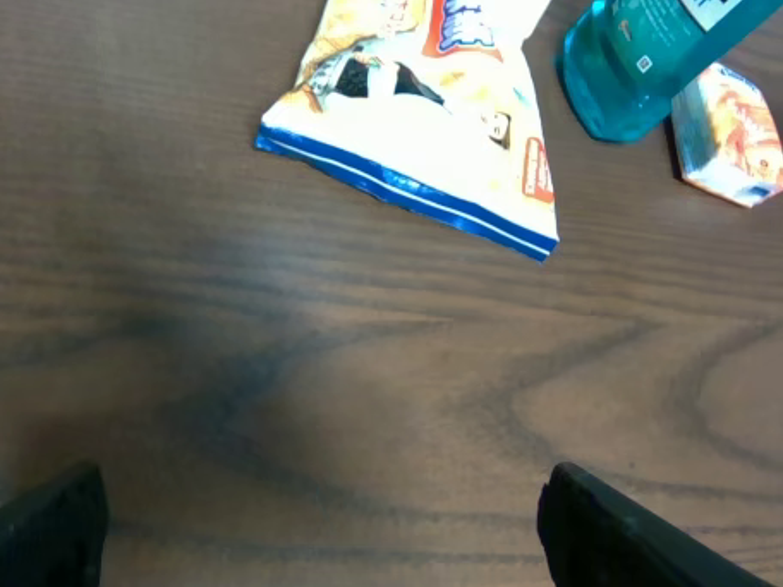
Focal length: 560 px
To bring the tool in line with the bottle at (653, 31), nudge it right.
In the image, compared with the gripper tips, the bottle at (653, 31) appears higher.
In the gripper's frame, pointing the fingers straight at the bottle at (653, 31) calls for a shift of 16cm to the right and 7cm up.
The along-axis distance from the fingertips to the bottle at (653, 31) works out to 22cm.
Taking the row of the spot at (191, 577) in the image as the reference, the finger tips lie above it.
